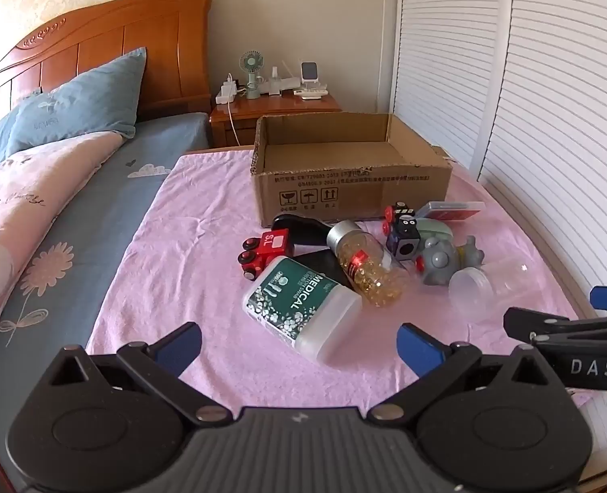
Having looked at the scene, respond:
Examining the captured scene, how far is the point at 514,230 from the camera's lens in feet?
1.176

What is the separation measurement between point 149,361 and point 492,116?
32.36 inches

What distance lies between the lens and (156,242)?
1.161ft

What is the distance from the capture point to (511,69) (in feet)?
1.563

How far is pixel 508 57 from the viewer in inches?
18.56

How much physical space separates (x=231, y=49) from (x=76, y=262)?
1.109 meters

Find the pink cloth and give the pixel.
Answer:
[189,266]

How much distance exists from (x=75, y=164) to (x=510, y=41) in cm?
113.0

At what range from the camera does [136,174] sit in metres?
0.686

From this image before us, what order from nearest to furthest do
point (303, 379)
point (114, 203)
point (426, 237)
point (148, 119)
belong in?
1. point (303, 379)
2. point (426, 237)
3. point (114, 203)
4. point (148, 119)

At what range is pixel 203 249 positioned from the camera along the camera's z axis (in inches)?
13.51

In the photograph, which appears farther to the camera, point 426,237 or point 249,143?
point 249,143

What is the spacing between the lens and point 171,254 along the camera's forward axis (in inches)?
13.30

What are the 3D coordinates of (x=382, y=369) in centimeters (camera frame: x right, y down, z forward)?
(6.6, 10.2, 22.9)

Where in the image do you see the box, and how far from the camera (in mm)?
(323, 153), 505 mm

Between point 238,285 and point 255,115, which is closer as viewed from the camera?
point 238,285

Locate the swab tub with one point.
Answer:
(303, 305)

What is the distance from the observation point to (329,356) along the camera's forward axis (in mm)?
240

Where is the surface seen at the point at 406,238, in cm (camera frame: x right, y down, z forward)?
(10.9, -0.8, 30.4)

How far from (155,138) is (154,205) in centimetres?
60.5
